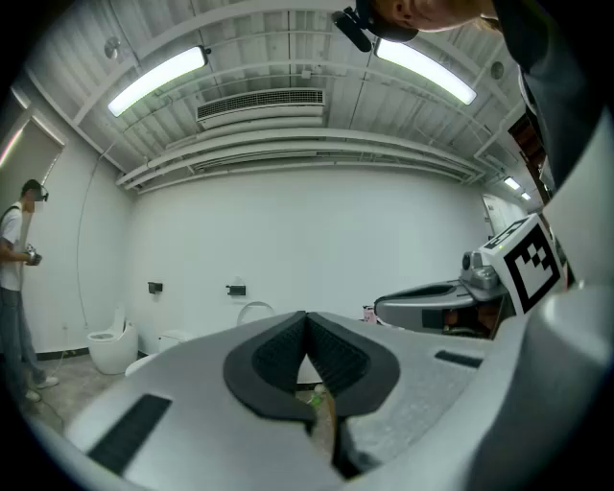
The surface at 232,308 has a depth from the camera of 1326 millimeters.
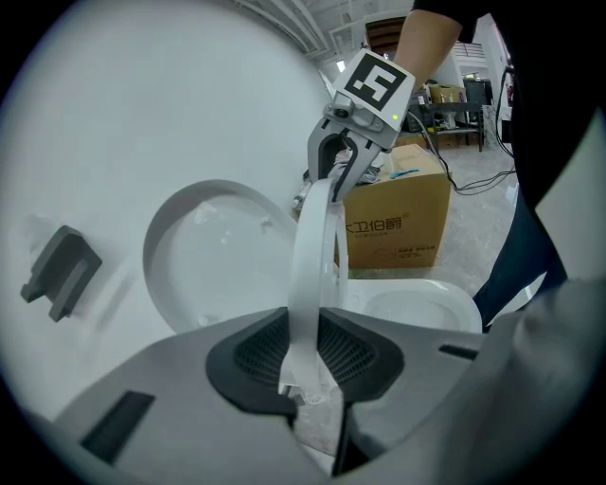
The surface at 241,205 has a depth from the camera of 327 millimeters.
